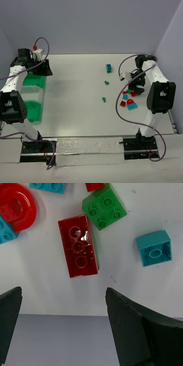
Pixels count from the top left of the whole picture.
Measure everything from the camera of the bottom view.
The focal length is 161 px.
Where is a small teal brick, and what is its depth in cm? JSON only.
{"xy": [154, 248], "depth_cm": 17.6}
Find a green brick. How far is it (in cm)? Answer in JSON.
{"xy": [104, 205], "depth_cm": 14.5}
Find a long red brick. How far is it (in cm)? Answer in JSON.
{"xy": [78, 246], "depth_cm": 17.6}
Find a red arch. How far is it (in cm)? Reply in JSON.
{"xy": [16, 206], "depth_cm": 16.5}
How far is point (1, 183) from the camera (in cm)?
15.3
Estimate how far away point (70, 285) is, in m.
0.274
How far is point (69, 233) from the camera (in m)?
0.172
